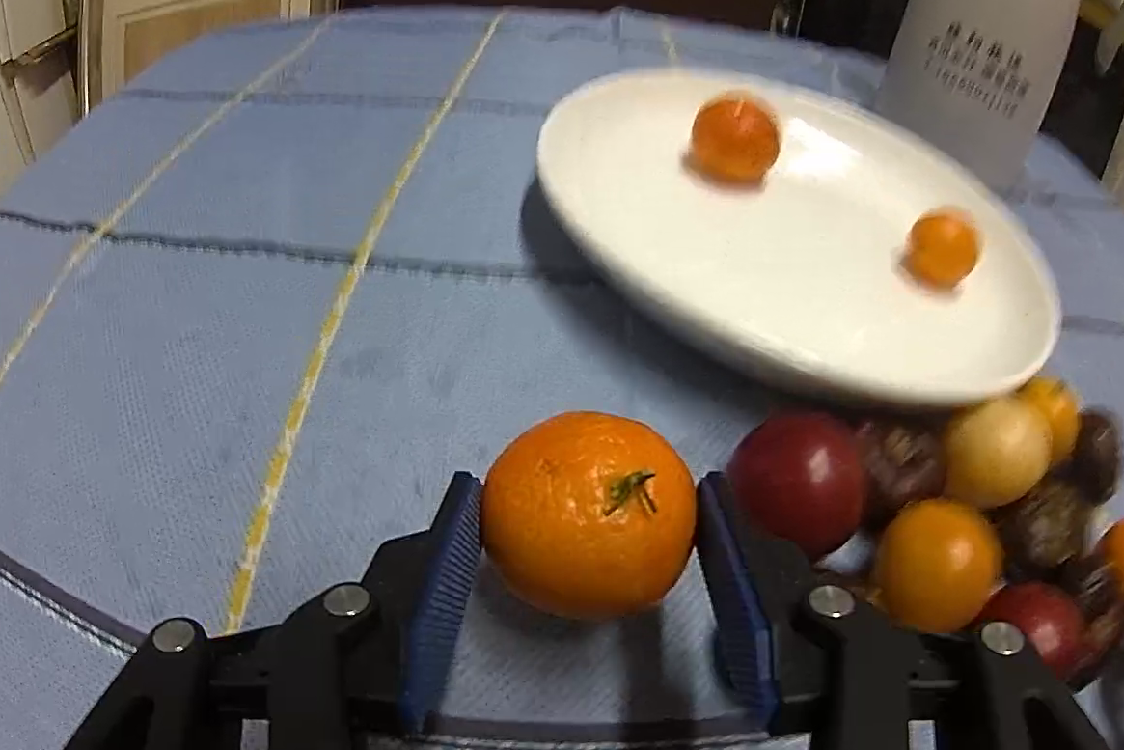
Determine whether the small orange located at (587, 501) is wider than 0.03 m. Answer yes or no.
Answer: Yes
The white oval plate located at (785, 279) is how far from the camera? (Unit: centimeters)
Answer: 24.5 cm
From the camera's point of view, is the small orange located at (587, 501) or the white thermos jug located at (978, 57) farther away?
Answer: The white thermos jug
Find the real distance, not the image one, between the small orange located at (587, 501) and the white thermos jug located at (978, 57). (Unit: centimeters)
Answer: 41.7 cm
